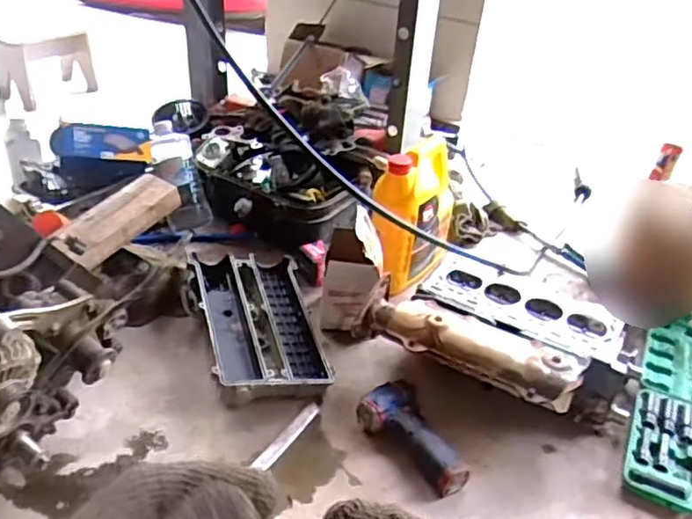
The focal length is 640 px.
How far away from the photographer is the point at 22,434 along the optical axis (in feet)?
2.616

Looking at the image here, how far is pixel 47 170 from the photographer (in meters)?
1.346

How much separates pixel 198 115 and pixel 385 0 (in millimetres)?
591

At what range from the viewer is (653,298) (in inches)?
55.16

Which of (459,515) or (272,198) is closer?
(459,515)

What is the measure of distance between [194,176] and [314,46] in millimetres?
557

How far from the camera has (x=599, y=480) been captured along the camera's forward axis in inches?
38.61

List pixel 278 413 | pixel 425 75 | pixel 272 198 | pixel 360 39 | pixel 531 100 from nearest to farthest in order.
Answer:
pixel 278 413 → pixel 272 198 → pixel 425 75 → pixel 360 39 → pixel 531 100

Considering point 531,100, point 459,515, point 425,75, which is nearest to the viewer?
point 459,515

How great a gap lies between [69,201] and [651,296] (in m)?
1.251

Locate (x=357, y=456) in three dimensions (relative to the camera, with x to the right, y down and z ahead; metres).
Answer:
(0.018, 0.315, 1.023)

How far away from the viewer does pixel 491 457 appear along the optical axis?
40.34 inches

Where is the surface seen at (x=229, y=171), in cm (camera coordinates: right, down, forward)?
(-27.1, -20.2, 146.3)

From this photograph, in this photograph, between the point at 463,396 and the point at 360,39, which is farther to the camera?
the point at 360,39

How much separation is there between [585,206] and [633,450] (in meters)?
0.776

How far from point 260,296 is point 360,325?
0.233 m

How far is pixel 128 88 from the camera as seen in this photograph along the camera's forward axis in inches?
83.81

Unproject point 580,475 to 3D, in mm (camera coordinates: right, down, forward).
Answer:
(354, 326, 973)

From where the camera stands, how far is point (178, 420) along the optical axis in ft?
3.423

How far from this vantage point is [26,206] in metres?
1.315

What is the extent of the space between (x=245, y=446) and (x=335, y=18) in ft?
4.231

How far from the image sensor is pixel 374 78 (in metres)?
1.783

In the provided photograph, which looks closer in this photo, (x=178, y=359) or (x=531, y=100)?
(x=178, y=359)
